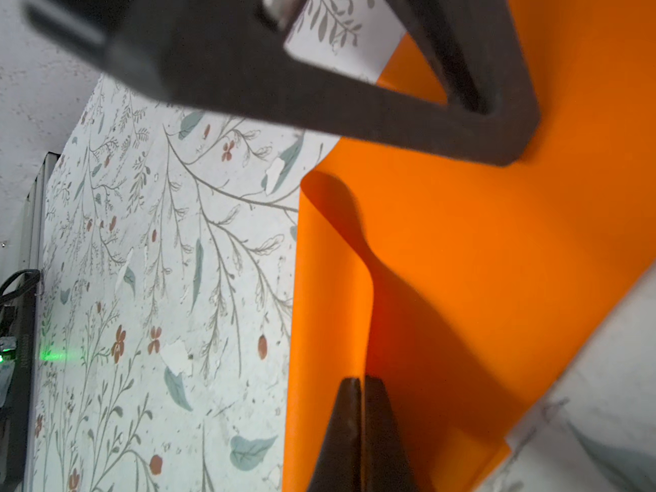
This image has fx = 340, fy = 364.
For a straight-on approach to the orange paper seen at (x=537, y=251), what lateral and vertical repositioning does the gripper need first?
[1] left by 43 mm; down by 42 mm
[2] right by 43 mm; down by 42 mm
[3] left by 43 mm; up by 42 mm
[4] right by 43 mm; up by 42 mm
Answer:
[4] right by 43 mm; up by 42 mm
